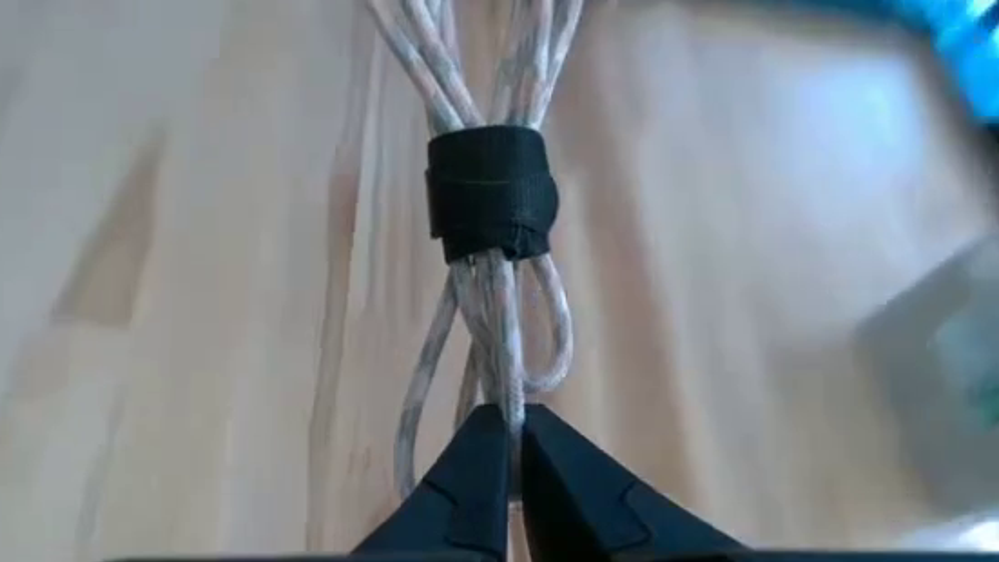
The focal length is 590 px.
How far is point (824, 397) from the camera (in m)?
0.334
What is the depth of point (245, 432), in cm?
25.3
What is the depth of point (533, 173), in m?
0.102
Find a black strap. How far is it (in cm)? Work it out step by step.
Location: (494, 200)
Opposite edges: (429, 195), (556, 189)
Apparent size = sqrt((556 - 429)^2 + (195 - 189)^2) = 127 px
True size: about 2.3 cm
Distance from the camera = focal length * true size / apparent size = 590 * 2.3 / 127 = 10.7 cm
